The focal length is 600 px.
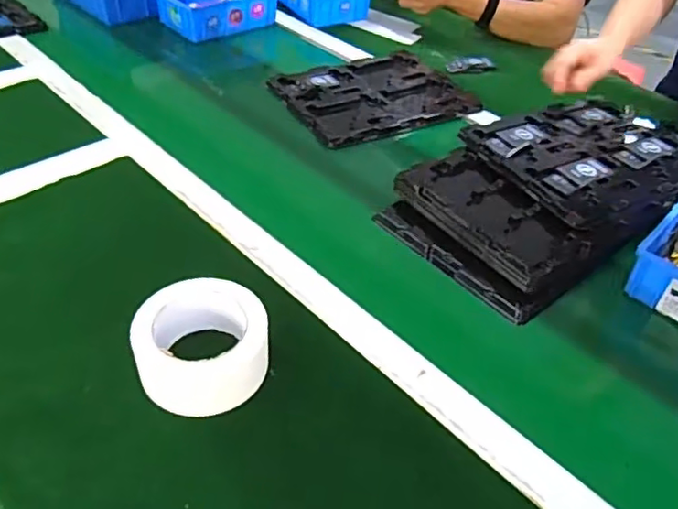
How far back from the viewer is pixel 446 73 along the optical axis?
103.6cm

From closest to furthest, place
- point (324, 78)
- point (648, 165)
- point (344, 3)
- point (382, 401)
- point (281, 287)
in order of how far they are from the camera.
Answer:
point (382, 401)
point (281, 287)
point (648, 165)
point (324, 78)
point (344, 3)

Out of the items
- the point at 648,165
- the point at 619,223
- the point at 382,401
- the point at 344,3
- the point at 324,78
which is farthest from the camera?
the point at 344,3

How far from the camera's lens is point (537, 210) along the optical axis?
70.3 centimetres

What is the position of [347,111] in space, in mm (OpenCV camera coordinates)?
(12, -214, 894)

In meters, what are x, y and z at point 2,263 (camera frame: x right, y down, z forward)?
(-0.354, 0.009, 0.628)

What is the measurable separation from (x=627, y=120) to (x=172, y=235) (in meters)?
0.669

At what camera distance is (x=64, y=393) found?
0.524 m

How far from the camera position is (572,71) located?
0.831 meters

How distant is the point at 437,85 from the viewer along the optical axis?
0.975 m

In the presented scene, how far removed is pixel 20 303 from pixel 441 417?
422 mm

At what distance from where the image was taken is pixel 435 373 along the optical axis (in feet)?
1.800

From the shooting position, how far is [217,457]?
18.92 inches

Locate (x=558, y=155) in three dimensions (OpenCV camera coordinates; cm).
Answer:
(28.3, -12.8, 77.0)

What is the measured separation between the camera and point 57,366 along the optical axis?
545mm

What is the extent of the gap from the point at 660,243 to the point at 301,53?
75.0cm

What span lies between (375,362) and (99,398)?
0.247 m

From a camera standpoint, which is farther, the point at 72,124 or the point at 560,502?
the point at 72,124

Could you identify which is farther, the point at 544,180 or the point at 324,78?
the point at 324,78

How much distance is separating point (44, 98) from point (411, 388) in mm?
682

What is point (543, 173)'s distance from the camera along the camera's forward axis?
745 millimetres

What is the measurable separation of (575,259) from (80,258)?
53.4cm

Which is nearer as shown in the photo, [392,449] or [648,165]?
[392,449]
